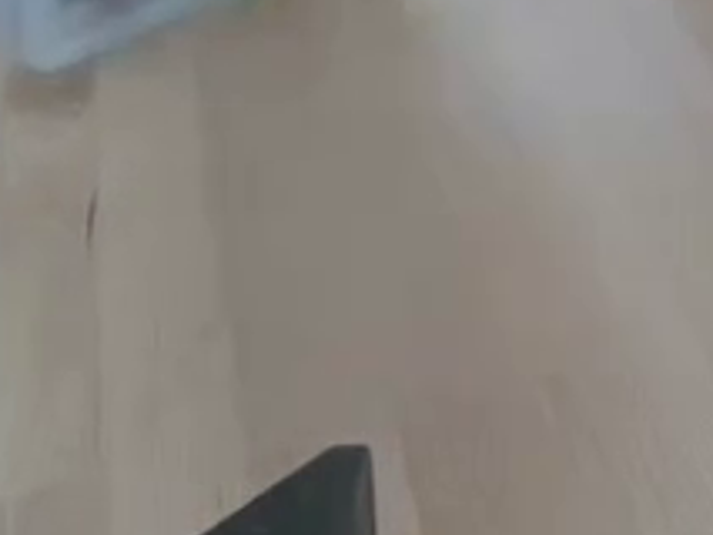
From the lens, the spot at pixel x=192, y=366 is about 0.381 metres away.
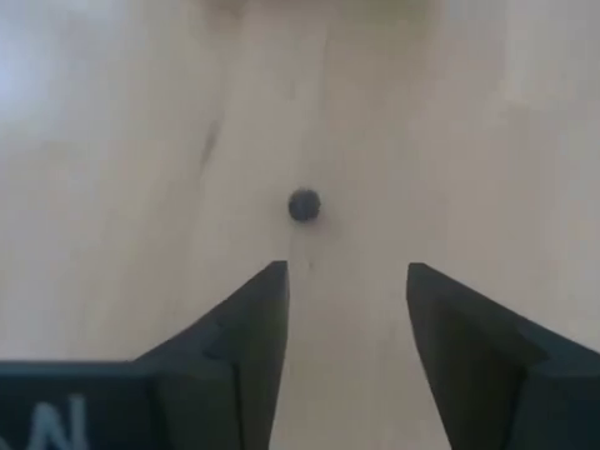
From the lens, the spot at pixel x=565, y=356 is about 0.061 metres away.
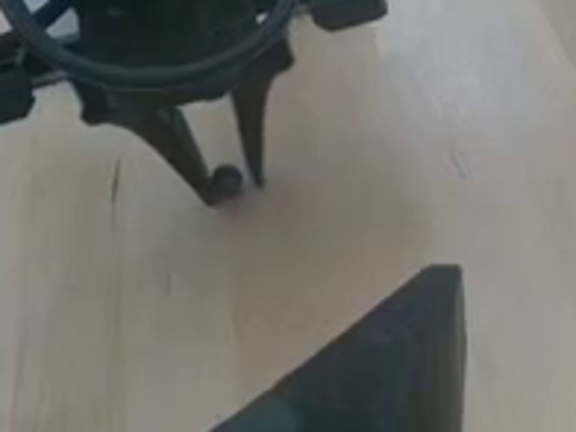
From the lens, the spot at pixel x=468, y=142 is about 0.467 metres away.
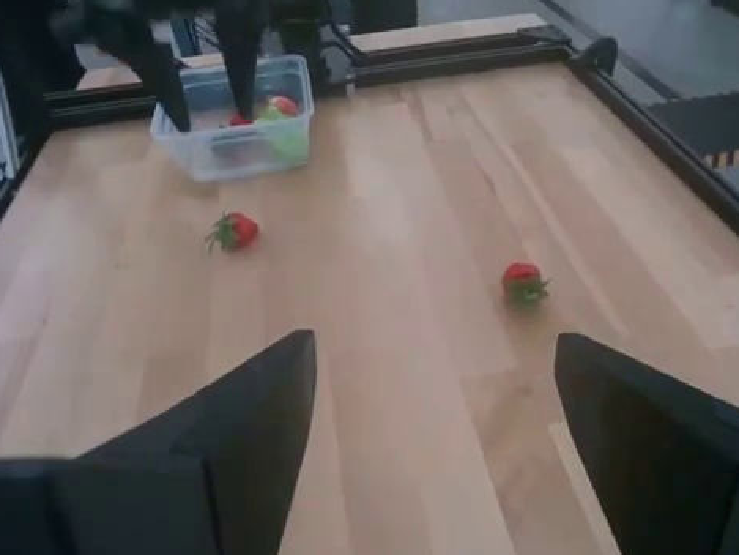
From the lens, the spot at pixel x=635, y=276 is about 0.431 metres away.
